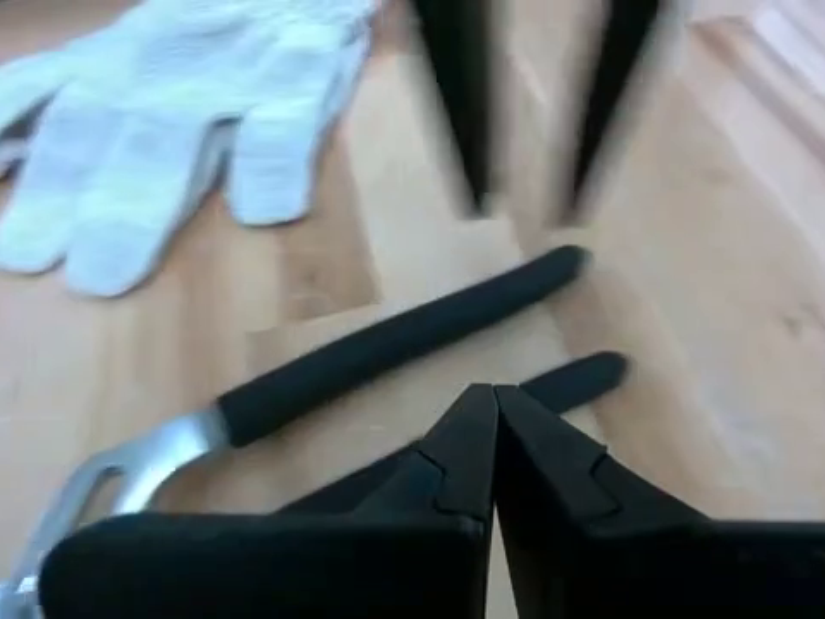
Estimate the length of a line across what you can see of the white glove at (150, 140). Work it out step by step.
Physical span ~ 14.5 cm
Edge pixels: (7, 202), (372, 45)
Apparent span = sqrt((372 - 7)**2 + (202 - 45)**2) = 397 px
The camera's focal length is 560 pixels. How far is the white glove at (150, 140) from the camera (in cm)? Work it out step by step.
Distance = focal length * physical span / apparent span = 560 * 14.5 / 397 = 20.5 cm
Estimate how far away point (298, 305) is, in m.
0.17
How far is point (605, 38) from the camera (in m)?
0.08
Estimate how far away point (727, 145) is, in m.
0.20
